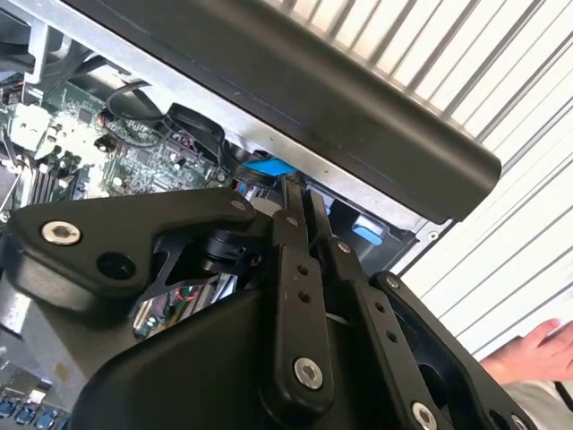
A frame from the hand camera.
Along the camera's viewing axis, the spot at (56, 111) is 318 millimetres out.
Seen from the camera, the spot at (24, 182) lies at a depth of 356 millimetres.
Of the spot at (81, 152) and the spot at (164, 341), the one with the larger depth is the spot at (81, 152).
